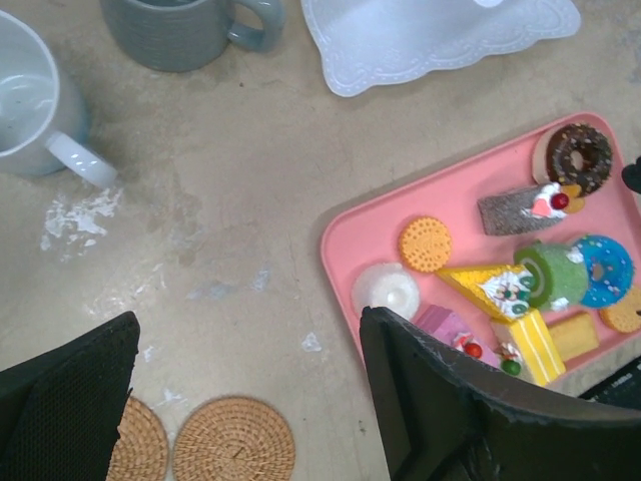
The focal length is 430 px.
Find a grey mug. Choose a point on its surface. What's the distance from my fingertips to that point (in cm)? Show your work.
Where the fingertips would meet: pixel (256, 317), depth: about 14.8 cm
Grey mug: pixel (173, 34), depth: about 28.5 cm
Forward = object depth - fingertip depth = 28.5 - 14.8 = 13.7 cm
Right of the fingertips: about -6.2 cm
Down from the fingertips: about -16.5 cm
Distance = sqrt(forward^2 + right^2 + down^2) = sqrt(13.7^2 + (-6.2)^2 + (-16.5)^2) = 22.3 cm
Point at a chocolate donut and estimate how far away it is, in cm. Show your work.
Pixel: (574, 137)
Edge pixels: (538, 145), (610, 168)
Span in the image = sqrt((610 - 538)^2 + (168 - 145)^2) = 76 px
Physical span: about 6.4 cm
Depth = focal length * physical span / span in the image = 430 * 6.4 / 76 = 36.2 cm
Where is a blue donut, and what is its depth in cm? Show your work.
Pixel: (610, 268)
Edge pixels: (601, 235), (610, 305)
Span in the image = sqrt((610 - 601)^2 + (305 - 235)^2) = 71 px
Physical span: about 6.2 cm
Depth = focal length * physical span / span in the image = 430 * 6.2 / 71 = 37.5 cm
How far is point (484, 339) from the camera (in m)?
0.387
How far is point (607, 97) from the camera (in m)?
0.413
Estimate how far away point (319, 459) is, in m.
0.368
